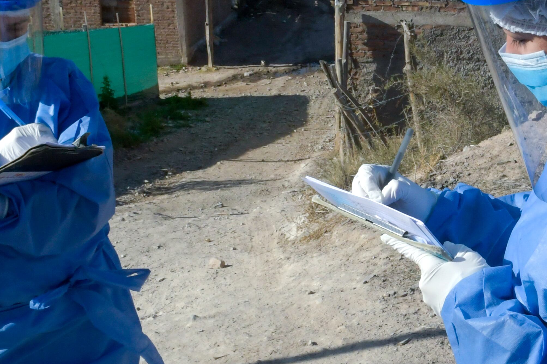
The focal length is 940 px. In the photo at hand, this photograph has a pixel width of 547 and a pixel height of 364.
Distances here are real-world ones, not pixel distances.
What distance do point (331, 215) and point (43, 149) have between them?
4.78 m

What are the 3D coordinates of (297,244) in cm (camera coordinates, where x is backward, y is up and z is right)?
(-666, -45, 17)

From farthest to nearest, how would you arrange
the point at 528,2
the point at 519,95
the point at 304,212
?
the point at 304,212
the point at 519,95
the point at 528,2

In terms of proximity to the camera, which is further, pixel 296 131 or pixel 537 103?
pixel 296 131

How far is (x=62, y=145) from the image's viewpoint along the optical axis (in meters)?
2.35

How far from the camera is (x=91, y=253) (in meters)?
2.78

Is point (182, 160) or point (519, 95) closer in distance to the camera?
point (519, 95)

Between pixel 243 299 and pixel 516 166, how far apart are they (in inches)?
85.2

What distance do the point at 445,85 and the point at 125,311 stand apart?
21.3 ft

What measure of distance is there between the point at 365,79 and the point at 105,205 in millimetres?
8614

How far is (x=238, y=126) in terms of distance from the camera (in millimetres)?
15982

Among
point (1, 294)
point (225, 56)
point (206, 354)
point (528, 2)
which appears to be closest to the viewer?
point (528, 2)

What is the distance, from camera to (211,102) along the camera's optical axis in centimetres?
1769

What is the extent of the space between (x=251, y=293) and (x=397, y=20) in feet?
17.7

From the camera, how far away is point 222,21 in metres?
24.6

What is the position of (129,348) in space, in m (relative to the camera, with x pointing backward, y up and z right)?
(-2.83, -0.50, -0.43)

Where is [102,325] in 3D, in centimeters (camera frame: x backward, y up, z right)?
(-273, -41, -49)

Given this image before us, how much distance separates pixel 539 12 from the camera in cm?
133

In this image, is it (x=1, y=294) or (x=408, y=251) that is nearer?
(x=408, y=251)

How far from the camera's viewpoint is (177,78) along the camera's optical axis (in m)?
20.7

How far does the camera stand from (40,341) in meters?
2.67

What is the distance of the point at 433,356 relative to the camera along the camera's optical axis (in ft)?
14.1

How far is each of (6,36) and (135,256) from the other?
180 inches
